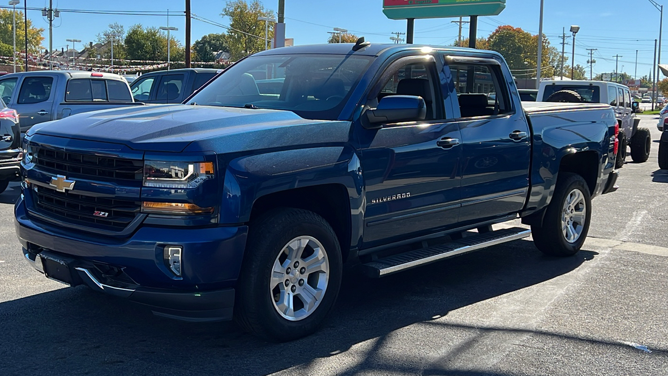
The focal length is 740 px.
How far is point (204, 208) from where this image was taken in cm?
411

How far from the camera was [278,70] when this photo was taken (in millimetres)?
5740

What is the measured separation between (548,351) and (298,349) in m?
1.57

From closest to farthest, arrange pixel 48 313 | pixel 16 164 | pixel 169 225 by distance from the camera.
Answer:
pixel 169 225 < pixel 48 313 < pixel 16 164

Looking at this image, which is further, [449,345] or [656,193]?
[656,193]

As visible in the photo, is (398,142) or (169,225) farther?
(398,142)

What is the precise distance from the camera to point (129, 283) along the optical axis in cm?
419

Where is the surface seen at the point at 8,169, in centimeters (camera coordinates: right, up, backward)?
(-437, 25, -981)

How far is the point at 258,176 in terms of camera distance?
428 cm

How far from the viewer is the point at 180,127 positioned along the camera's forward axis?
4404mm

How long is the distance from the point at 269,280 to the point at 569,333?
2143 mm

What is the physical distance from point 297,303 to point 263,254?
57cm

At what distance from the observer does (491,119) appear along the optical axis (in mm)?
6231

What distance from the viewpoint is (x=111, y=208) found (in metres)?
4.26

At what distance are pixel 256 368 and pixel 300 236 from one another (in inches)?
32.7

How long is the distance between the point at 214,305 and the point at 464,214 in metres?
2.54

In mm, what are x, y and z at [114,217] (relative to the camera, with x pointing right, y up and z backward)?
(-1275, -169, -4268)

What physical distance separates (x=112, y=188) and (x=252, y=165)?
2.65 ft

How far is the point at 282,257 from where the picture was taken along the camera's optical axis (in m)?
4.56

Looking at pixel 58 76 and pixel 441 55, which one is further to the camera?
pixel 58 76

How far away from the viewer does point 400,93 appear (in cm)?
577

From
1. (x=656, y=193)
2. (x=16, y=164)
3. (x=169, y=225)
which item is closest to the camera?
(x=169, y=225)

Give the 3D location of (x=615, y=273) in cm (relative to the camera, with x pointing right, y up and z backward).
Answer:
(258, -78, -690)
